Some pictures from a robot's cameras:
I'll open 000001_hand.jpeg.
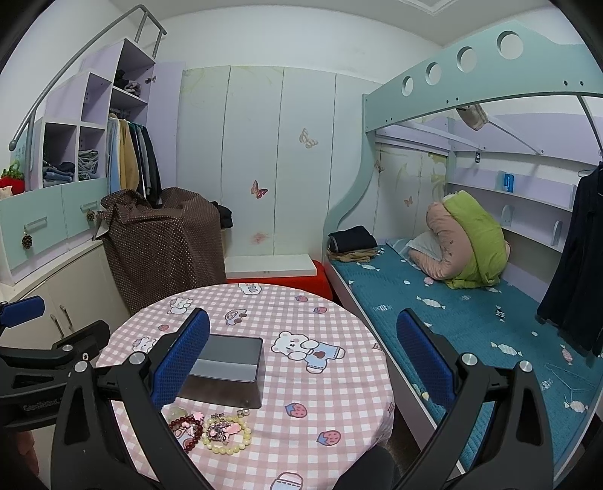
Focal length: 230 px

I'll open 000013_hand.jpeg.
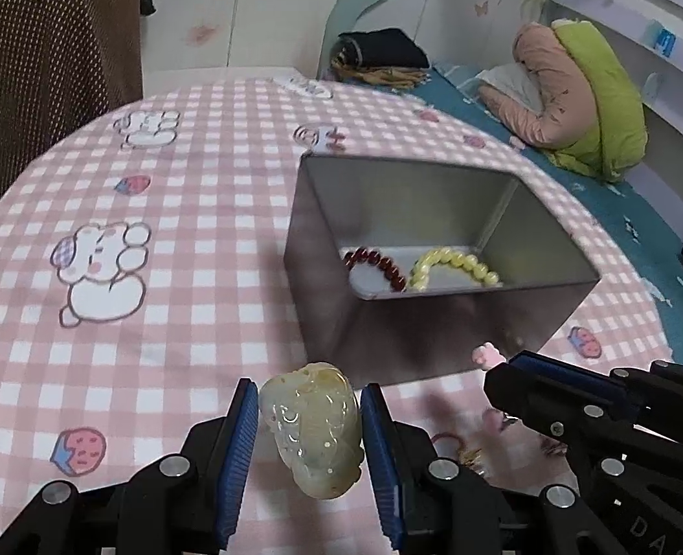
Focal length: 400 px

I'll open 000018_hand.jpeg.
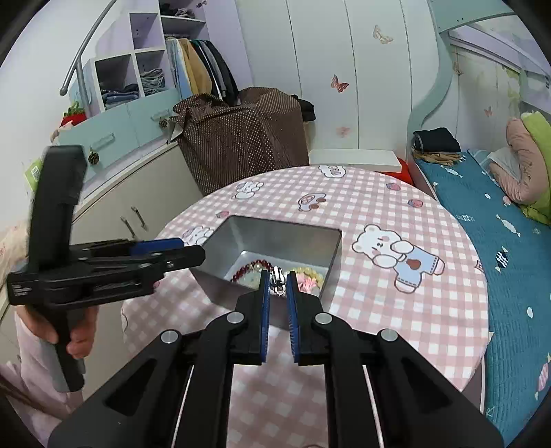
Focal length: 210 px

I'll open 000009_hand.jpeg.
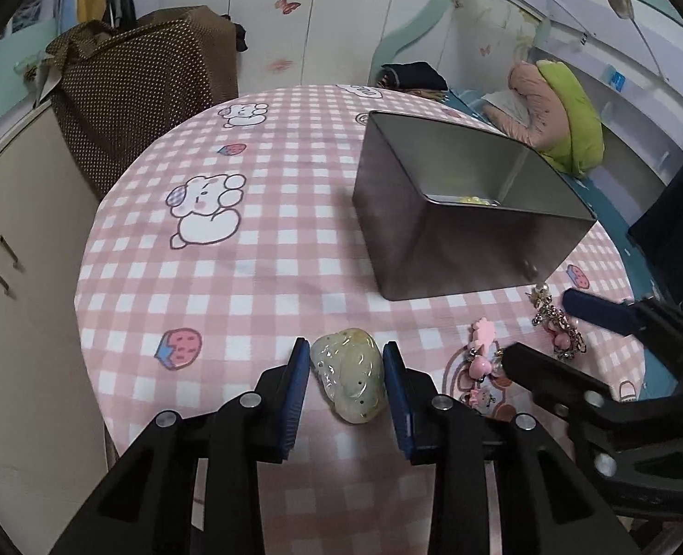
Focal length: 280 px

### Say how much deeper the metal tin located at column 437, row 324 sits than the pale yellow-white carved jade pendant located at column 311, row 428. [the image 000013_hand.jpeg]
Depth difference is 4.5 centimeters.

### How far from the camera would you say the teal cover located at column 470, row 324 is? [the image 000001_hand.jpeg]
Depth: 83.4 centimeters.

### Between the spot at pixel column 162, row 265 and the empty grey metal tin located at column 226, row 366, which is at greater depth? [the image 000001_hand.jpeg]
the spot at pixel column 162, row 265

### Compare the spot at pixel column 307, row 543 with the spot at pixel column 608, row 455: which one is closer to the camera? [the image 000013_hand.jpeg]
It's the spot at pixel column 608, row 455.

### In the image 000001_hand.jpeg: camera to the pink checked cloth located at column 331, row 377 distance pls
Depth: 33.7 centimeters.

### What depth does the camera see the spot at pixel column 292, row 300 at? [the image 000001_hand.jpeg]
About 57.2 centimeters.

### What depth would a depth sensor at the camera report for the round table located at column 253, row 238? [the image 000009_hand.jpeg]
16.8 centimeters or so.

